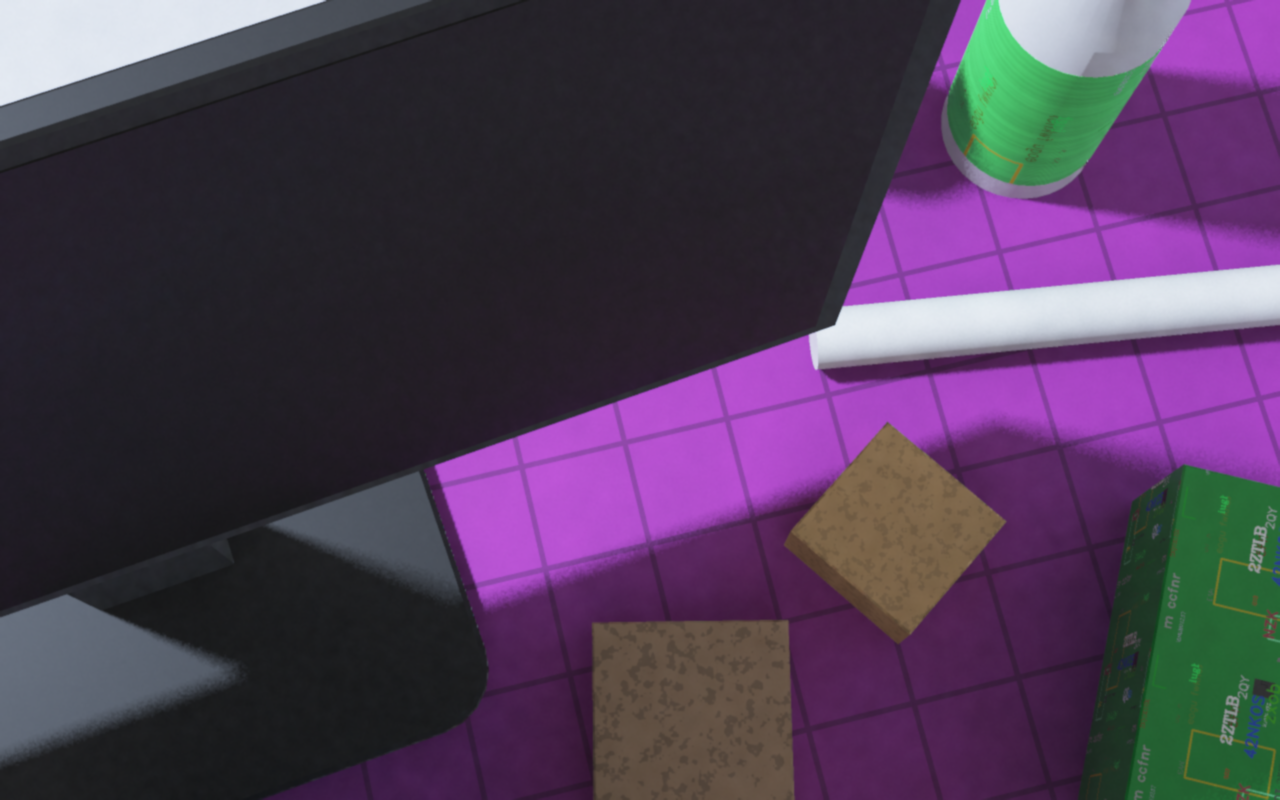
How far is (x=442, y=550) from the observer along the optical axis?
2.382 feet

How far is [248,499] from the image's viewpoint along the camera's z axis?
1.970ft

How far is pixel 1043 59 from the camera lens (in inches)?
25.78

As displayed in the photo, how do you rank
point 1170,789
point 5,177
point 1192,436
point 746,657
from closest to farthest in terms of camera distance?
point 5,177 < point 1170,789 < point 746,657 < point 1192,436

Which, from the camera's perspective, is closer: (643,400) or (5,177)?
(5,177)

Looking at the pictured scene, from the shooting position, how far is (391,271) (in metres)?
0.45

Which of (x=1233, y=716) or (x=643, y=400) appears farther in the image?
(x=643, y=400)

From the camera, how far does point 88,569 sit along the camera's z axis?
0.61m

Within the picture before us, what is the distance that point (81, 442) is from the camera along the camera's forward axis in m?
0.49

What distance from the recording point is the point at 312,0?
66.45 inches

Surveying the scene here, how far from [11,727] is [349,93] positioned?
17.58 inches

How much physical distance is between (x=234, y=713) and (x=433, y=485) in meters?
0.12

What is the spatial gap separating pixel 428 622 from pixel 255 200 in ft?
1.19

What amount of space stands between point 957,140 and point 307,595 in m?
0.33

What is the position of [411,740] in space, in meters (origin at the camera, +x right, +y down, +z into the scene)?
(-0.089, 0.132, 0.709)

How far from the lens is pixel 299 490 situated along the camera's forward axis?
613 mm

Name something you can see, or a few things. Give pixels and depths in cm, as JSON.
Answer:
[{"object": "box", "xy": [893, 533], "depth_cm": 70.6}]

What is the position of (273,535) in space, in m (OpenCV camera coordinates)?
(-0.146, 0.054, 0.727)
